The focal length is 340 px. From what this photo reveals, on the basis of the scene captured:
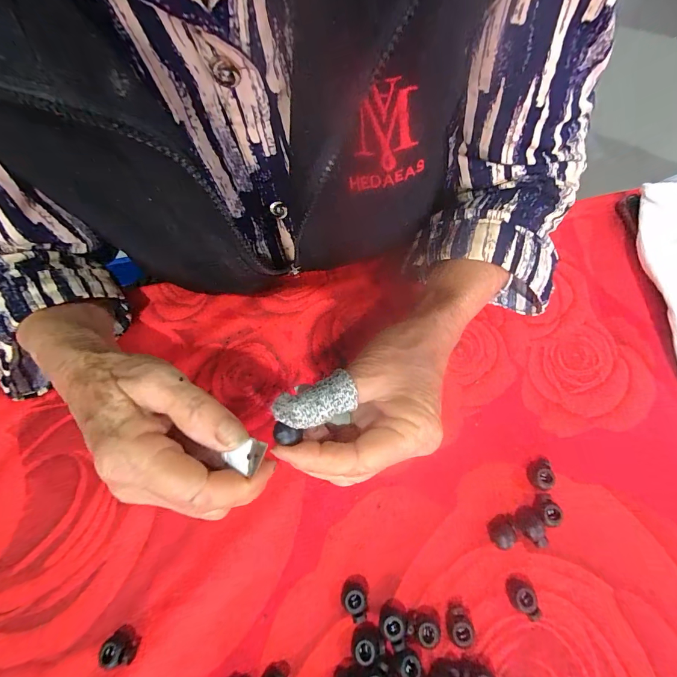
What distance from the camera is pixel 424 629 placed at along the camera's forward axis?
7.78 inches

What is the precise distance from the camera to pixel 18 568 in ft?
0.722

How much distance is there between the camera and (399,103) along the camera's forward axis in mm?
178

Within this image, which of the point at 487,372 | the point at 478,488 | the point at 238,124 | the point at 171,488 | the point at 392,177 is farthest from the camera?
the point at 487,372

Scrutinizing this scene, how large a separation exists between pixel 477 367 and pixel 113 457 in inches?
9.47

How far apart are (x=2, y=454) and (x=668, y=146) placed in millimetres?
1898

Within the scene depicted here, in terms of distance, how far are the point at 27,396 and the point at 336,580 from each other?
265 millimetres

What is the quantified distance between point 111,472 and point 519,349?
0.908 feet

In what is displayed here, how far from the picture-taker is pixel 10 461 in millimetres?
243

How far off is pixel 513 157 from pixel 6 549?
1.455ft

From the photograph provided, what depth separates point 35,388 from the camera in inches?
10.35

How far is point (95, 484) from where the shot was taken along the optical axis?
0.239m

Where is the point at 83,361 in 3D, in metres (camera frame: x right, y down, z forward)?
(-0.142, 0.013, 0.187)

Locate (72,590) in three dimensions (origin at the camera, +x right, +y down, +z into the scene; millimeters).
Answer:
(-169, 161, 215)

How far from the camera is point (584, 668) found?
195 mm

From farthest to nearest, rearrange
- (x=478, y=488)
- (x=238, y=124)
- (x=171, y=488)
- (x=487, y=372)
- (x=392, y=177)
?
1. (x=487, y=372)
2. (x=478, y=488)
3. (x=392, y=177)
4. (x=238, y=124)
5. (x=171, y=488)

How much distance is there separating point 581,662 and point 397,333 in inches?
8.49

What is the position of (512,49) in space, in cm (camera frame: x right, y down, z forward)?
(9.6, -16.0, 18.8)

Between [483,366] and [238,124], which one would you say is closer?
[238,124]

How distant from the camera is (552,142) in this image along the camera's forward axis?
0.793 feet

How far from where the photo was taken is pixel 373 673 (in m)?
0.192

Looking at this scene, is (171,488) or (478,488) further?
(478,488)
